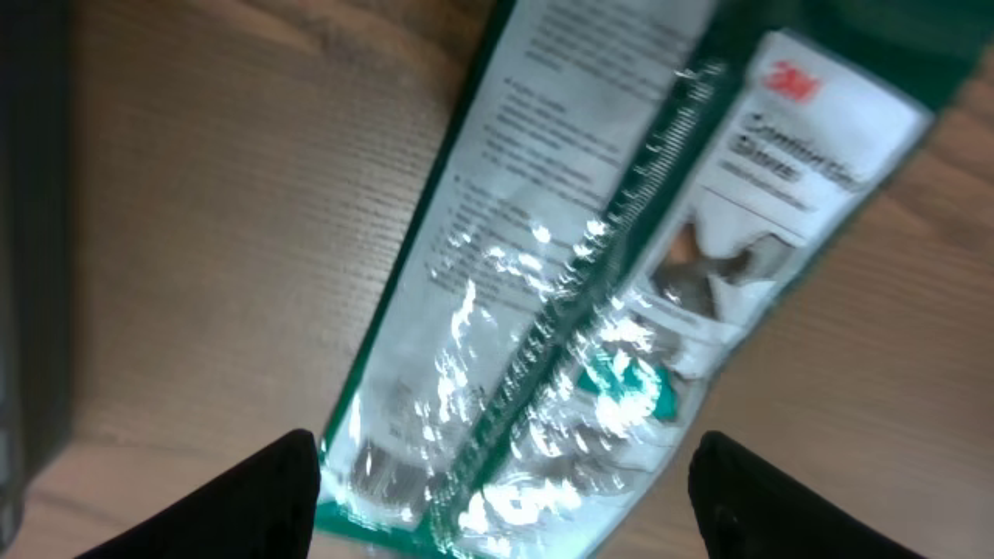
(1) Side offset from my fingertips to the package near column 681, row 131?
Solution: Approximately 5.5 centimeters right.
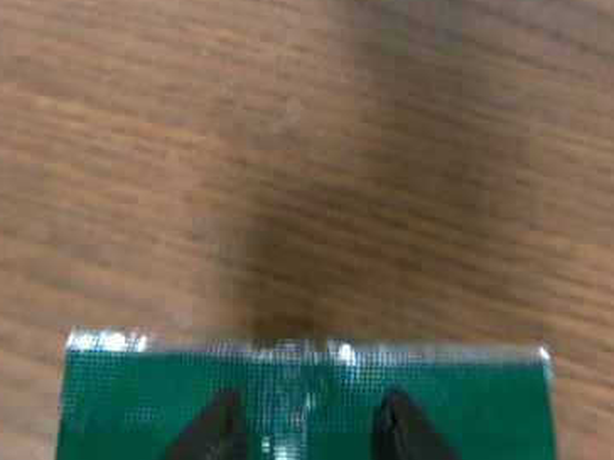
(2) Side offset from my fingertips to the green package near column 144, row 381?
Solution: Approximately 4.5 centimeters left.
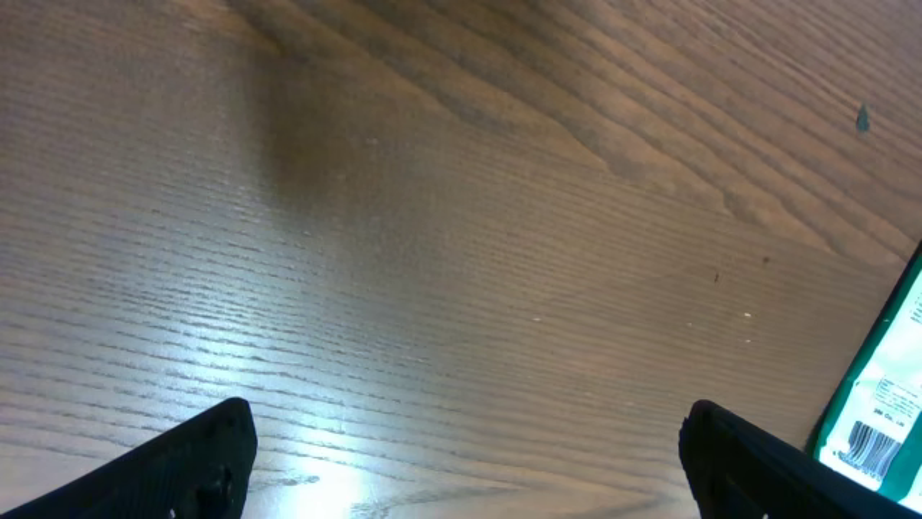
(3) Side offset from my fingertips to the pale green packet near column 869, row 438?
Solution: Approximately 28.1 centimeters right.
